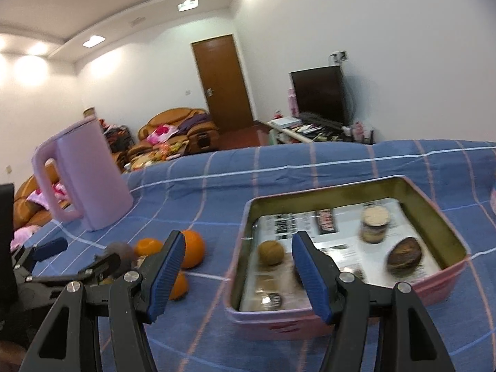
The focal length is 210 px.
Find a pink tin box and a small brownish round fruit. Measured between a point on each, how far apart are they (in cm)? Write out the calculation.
Pink tin box: pixel (304, 324), depth: about 11.3 cm
Small brownish round fruit: pixel (271, 252), depth: about 20.2 cm
Gap across the image: about 2.7 cm
Depth gap = 20.2 - 11.3 = 8.9 cm
Total distance = sqrt(gap across the image^2 + depth gap^2) = sqrt(2.7^2 + 8.9^2) = 9.3 cm
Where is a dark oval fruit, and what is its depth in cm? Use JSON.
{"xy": [405, 256], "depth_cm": 13.1}
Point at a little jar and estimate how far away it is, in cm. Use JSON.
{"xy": [376, 221], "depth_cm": 17.9}
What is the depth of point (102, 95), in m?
3.58
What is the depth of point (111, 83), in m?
3.56
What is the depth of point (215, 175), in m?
0.36
